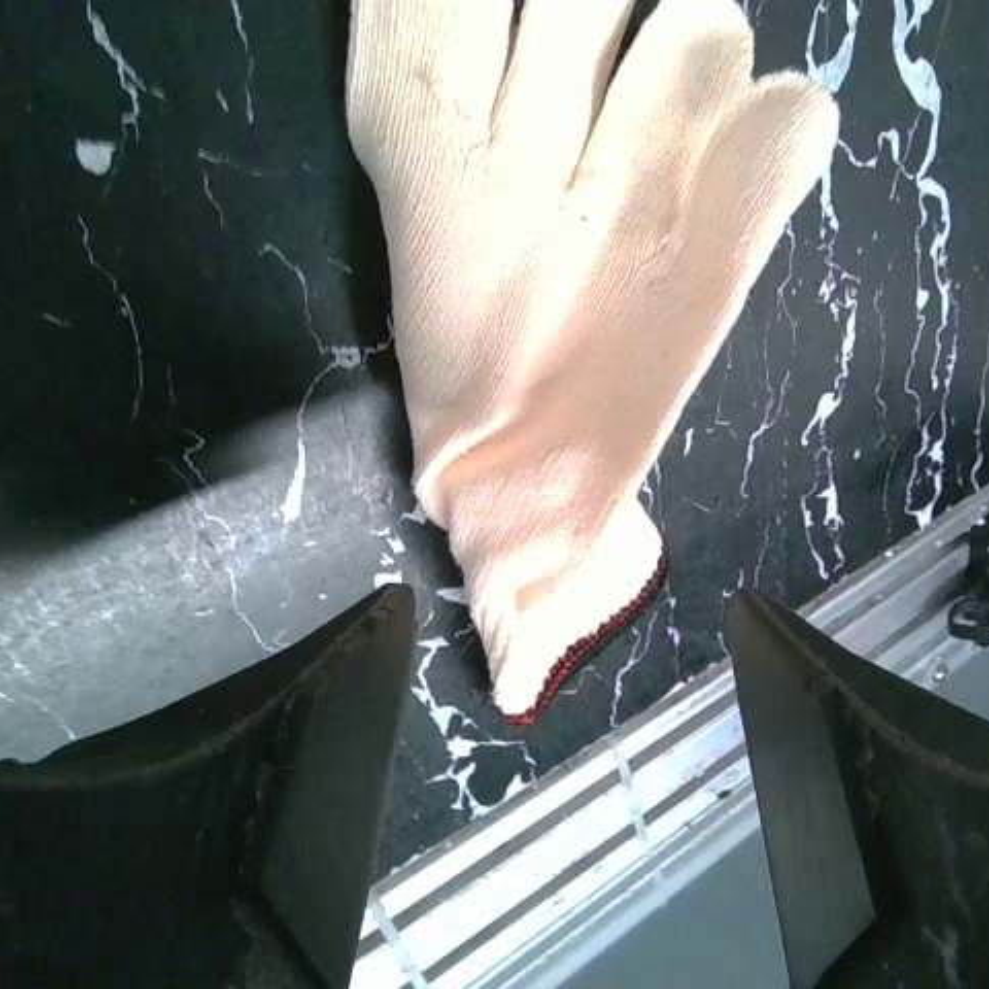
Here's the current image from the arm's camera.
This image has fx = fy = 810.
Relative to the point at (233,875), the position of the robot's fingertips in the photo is higher.
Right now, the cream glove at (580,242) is 3 in from the gripper tips.
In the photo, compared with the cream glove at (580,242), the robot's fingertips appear lower.
